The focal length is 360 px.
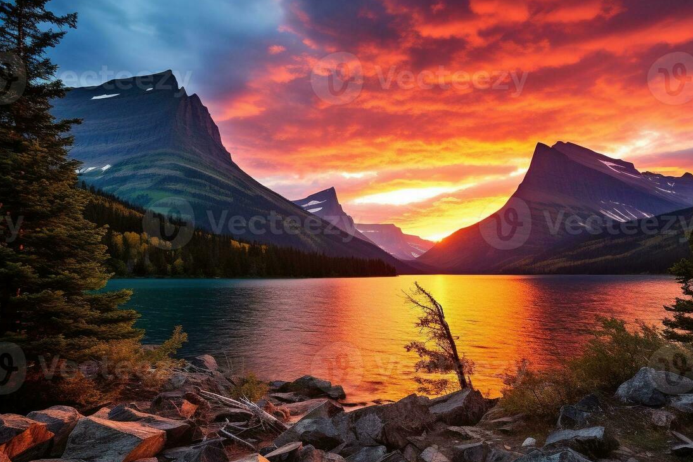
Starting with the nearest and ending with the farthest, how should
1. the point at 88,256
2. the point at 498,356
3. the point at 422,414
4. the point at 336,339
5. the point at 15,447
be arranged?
the point at 15,447, the point at 422,414, the point at 88,256, the point at 498,356, the point at 336,339

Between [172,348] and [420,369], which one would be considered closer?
[172,348]

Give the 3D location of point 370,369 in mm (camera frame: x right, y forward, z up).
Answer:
(2376, 30847, -12071)

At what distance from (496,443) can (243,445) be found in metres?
7.84

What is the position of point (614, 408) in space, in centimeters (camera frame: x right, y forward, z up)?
(880, 1076, -582)

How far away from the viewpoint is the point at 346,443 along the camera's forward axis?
10.6 m

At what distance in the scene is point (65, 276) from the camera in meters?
13.7

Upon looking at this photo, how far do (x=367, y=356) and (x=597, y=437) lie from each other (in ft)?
93.8

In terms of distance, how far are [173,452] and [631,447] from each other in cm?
1196

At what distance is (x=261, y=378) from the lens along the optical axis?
27.8m

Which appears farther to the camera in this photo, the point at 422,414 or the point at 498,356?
the point at 498,356

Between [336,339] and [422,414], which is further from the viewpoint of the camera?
[336,339]

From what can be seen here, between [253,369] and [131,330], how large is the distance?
17.0 m

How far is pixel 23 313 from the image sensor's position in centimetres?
1363

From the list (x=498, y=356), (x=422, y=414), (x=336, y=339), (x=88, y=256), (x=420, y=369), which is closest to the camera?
(x=422, y=414)

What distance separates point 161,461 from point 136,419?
197 cm

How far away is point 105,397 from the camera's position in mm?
14148

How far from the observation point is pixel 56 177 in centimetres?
1443

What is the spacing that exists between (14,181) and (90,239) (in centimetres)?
275

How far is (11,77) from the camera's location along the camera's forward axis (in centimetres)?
1467

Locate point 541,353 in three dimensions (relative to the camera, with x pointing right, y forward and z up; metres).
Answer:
(19.98, 34.39, -12.56)

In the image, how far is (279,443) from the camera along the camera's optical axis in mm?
10272

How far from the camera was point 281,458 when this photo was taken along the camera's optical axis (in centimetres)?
817
